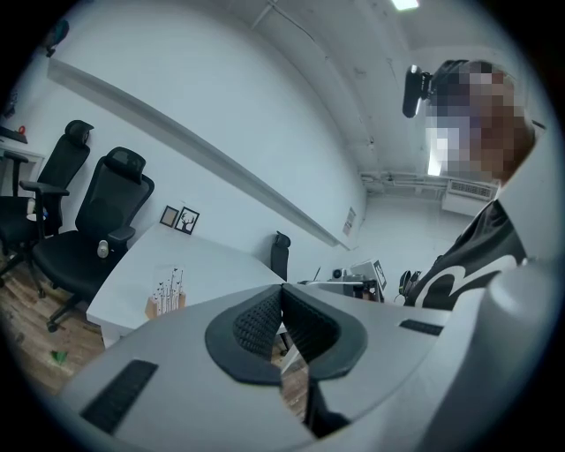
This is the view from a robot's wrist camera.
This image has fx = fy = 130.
Between the point at (252,176) and the point at (289,183), the object deeper in the scene is the point at (289,183).
Measured point to point, the point at (241,185) and the point at (330,237) are 1.70m apart.
The camera's distance to the point at (279,177) comes out to 1.24m.
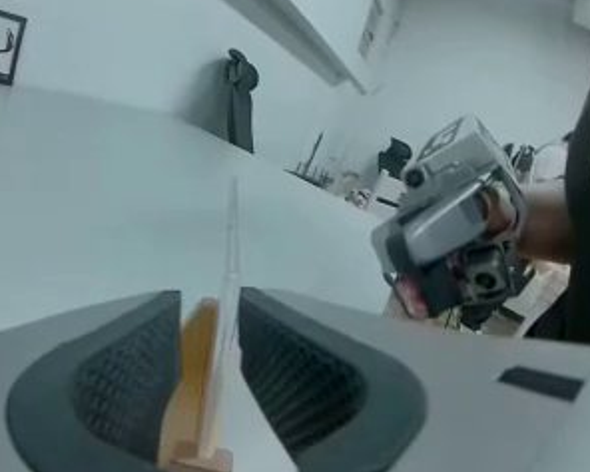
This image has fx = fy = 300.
Between the point at (288,20) and the point at (351,293), the object deeper in the scene is the point at (288,20).
Measured point to point, the point at (331,140) and the point at (288,20) are 1.44m apart.
The camera's distance to the point at (331,140) comes out to 2.72m.
